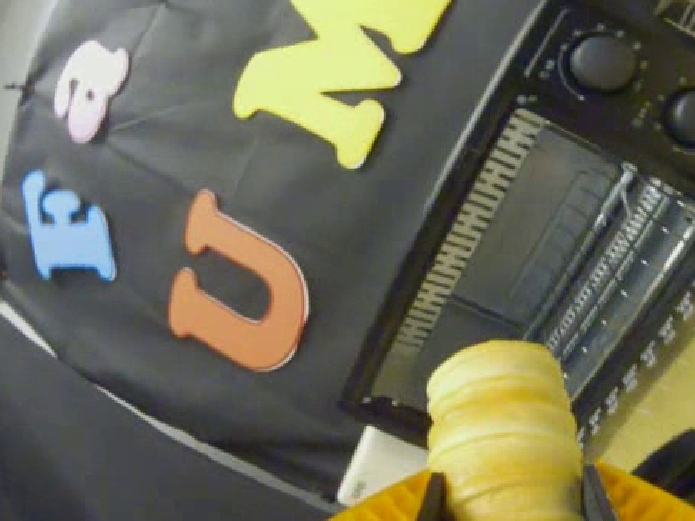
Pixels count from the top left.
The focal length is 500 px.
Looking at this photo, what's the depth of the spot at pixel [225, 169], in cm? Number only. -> 83.5
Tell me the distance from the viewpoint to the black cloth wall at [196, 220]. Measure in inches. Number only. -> 34.3
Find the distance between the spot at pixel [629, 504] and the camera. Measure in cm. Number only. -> 9.8
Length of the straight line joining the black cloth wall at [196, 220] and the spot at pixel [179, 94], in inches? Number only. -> 10.7
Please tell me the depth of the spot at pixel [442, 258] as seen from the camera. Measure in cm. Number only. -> 29.8
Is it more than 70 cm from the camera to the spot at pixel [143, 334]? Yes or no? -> Yes.
